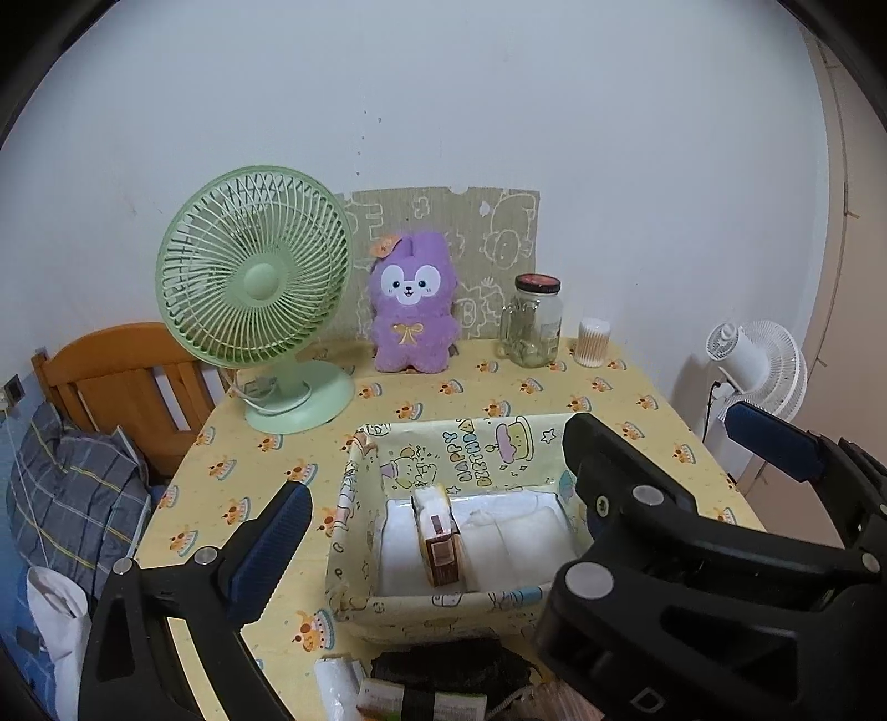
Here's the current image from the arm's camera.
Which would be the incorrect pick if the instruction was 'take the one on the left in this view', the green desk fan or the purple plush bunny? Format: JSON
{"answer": "the purple plush bunny"}

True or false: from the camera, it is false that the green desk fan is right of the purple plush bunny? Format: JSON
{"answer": "true"}

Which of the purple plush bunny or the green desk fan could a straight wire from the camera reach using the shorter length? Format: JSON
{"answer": "the green desk fan"}

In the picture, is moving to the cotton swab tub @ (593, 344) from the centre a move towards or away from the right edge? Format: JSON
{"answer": "towards"}

